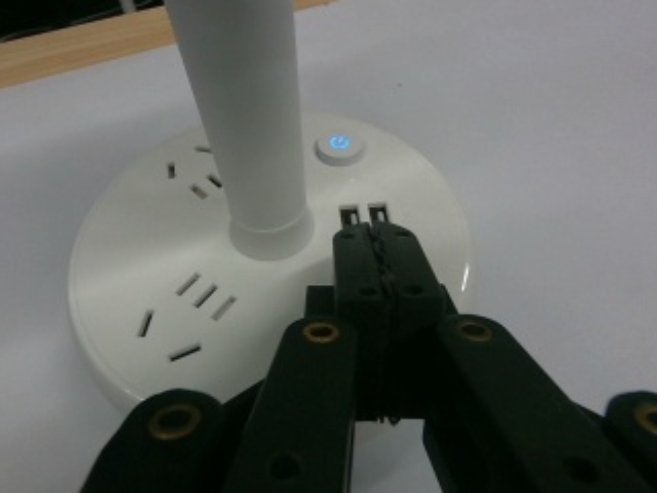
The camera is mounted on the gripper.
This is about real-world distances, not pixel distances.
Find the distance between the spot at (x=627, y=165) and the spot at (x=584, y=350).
approximately 9.5 cm
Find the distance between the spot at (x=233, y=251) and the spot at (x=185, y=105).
approximately 12.2 cm
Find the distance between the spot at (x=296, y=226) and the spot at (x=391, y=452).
approximately 6.6 cm
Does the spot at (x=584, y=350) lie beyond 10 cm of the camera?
yes
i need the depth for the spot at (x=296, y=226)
approximately 12.2 cm
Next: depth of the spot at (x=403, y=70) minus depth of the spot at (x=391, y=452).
approximately 11.0 cm
